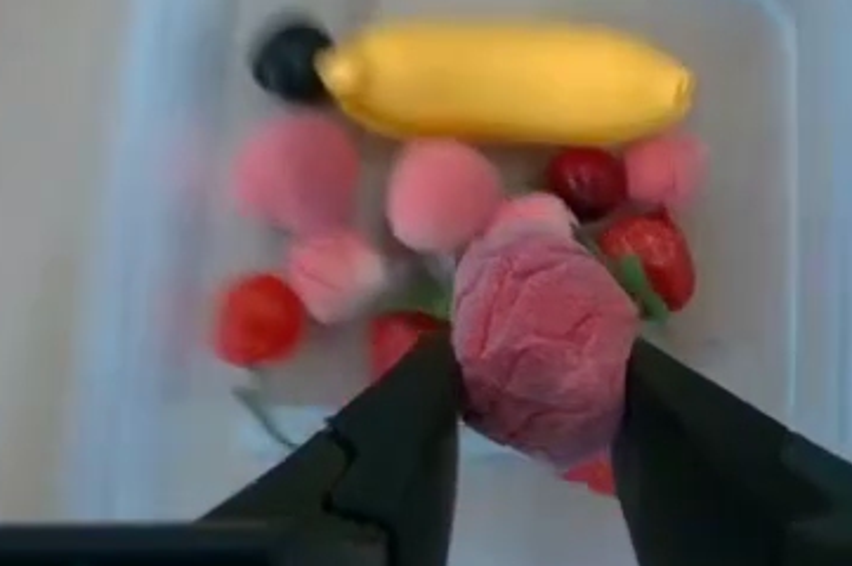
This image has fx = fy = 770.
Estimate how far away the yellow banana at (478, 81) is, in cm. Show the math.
Physical span ≈ 10.1 cm
Opposite edges: (324, 78), (692, 87)
Span in pixels = √((692 - 324)² + (87 - 78)²) = 368 px
Depth = focal length × physical span / span in pixels = 770 × 10.1 / 368 = 21.1 cm
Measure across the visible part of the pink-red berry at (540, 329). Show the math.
Physical span ≈ 2.9 cm
Opposite edges: (516, 447), (560, 237)
Span in pixels = √((560 - 516)² + (447 - 237)²) = 215 px
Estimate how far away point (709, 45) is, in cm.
25.3
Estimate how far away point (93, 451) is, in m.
0.21
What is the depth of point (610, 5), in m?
0.25
